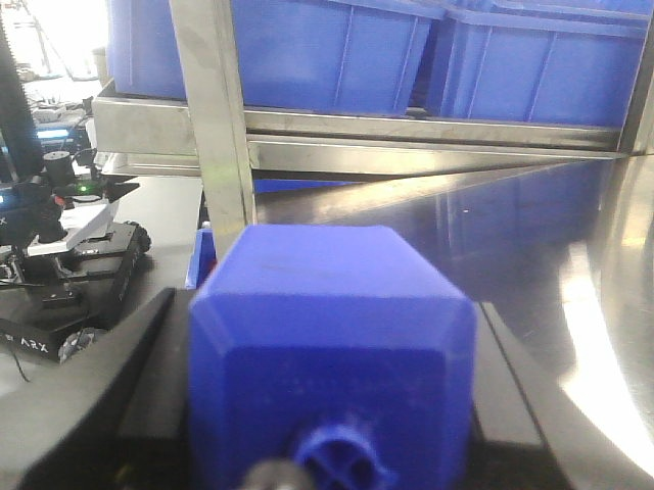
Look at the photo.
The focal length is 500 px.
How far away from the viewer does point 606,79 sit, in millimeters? 744mm, roughly.
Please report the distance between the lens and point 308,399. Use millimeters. Maybe 69mm.
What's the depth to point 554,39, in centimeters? Looks like 70.3cm.
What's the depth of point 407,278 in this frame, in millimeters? Point 407,278 sits about 79mm away.
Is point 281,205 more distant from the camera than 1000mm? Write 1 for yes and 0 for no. 0
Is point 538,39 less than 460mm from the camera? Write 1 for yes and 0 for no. 0
